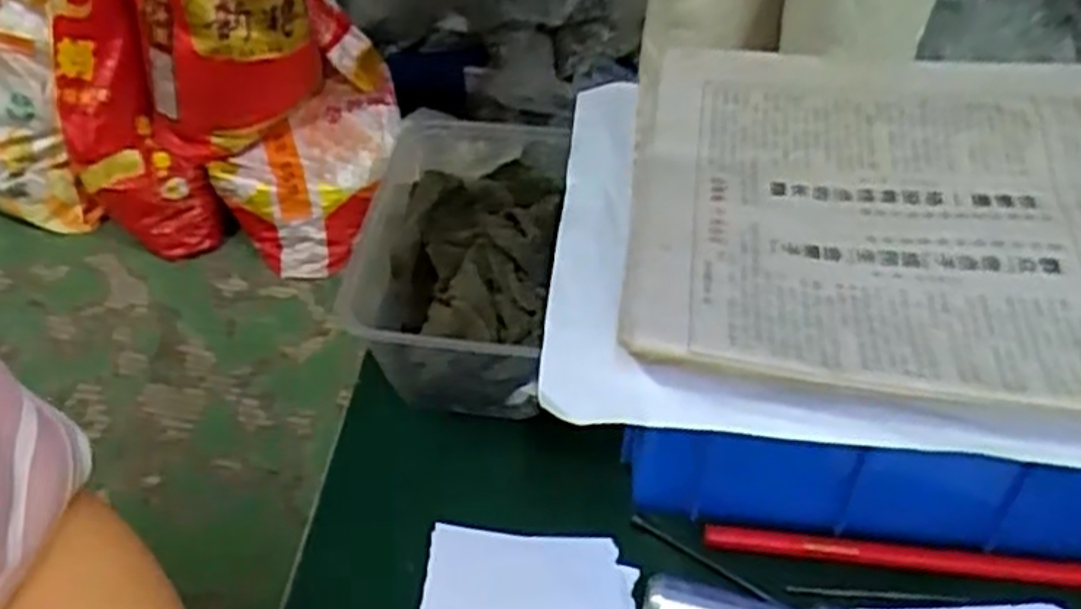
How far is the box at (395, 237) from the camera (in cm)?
45.4
